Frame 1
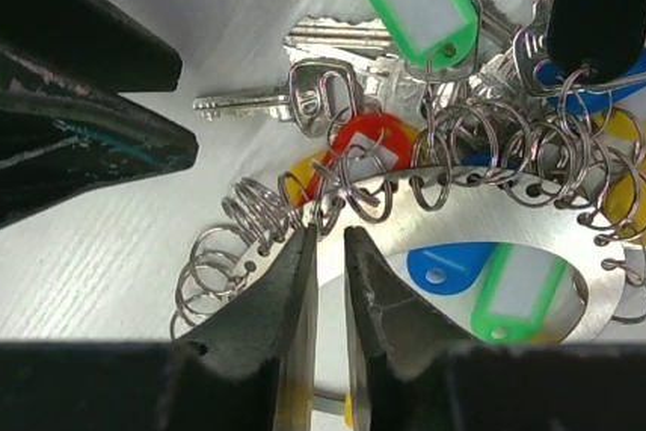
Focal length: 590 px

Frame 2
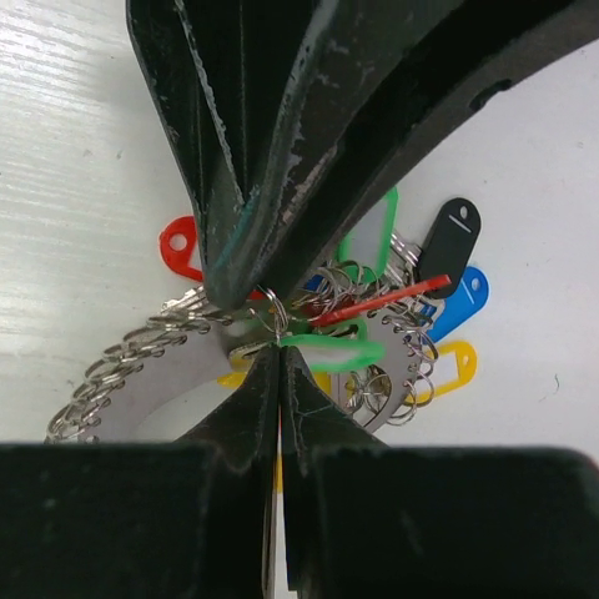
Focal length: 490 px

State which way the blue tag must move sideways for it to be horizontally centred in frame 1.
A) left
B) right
A)
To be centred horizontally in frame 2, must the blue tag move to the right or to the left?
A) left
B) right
A)
